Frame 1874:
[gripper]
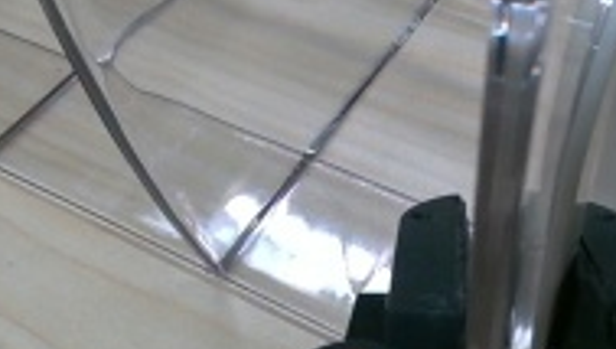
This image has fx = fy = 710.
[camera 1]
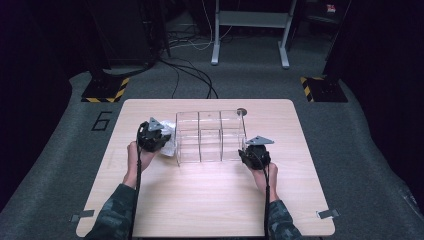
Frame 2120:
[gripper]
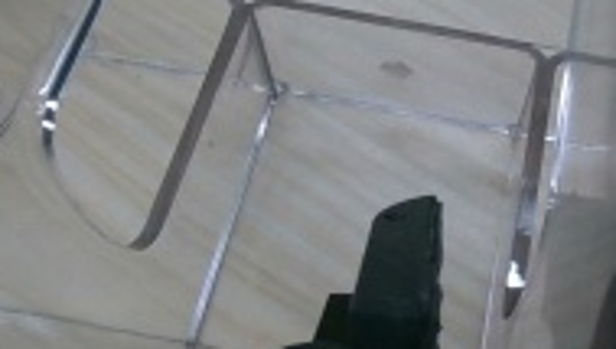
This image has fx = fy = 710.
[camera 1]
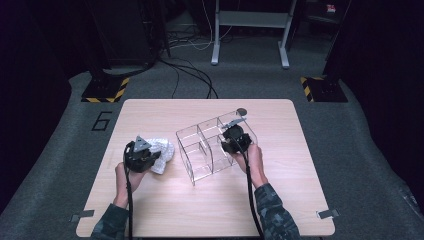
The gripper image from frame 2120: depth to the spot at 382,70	23 cm
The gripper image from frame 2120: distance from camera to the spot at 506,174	21 cm
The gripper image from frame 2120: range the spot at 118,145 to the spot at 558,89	14 cm
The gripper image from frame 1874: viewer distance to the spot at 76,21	25 cm
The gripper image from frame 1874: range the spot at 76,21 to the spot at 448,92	12 cm
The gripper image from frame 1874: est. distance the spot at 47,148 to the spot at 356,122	9 cm
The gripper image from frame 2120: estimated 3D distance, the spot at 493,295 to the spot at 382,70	8 cm
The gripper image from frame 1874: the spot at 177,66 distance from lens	23 cm
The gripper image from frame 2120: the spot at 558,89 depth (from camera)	22 cm
